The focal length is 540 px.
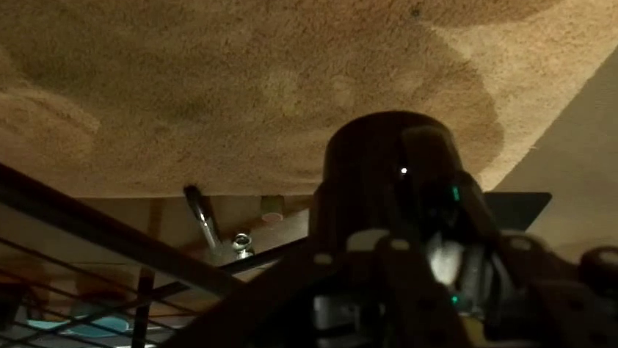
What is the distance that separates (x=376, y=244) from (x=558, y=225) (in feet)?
7.025

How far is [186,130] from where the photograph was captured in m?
0.390

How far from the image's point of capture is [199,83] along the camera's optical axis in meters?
0.352

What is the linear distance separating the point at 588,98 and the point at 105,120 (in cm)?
140.8

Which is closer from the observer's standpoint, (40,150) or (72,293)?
(40,150)

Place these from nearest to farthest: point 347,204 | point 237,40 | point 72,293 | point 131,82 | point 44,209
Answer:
point 347,204 → point 44,209 → point 237,40 → point 131,82 → point 72,293

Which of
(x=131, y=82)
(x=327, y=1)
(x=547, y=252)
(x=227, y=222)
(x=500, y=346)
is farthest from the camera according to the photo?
(x=227, y=222)

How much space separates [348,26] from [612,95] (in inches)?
54.71

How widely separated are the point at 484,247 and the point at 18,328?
0.629 m

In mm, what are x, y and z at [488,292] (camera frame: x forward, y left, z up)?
(138, -47, -31)

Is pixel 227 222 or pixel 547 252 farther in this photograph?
pixel 227 222

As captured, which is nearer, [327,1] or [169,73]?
[327,1]

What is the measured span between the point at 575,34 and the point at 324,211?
9.18 inches

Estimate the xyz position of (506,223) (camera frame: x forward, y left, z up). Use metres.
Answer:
(1.944, -0.723, -0.181)

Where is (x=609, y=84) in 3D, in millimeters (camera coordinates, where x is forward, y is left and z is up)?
(1406, -802, 240)

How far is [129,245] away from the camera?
0.833 ft

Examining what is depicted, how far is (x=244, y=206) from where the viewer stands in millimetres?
495

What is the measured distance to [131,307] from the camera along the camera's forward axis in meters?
0.612

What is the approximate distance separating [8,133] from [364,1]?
0.876 feet

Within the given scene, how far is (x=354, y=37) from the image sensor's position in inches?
12.89

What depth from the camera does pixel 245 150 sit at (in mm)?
416

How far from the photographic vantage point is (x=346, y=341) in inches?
4.85

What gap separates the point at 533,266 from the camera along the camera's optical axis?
0.118 meters
